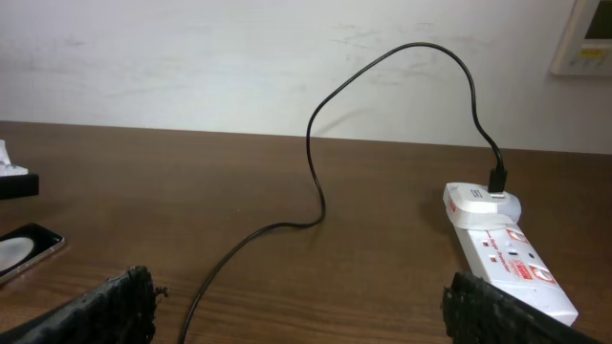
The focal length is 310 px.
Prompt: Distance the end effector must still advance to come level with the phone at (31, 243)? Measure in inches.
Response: 8.3

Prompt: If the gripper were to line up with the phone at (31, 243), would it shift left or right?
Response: left

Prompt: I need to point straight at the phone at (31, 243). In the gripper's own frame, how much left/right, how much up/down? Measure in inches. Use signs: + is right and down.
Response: (-12.3, 5.9)

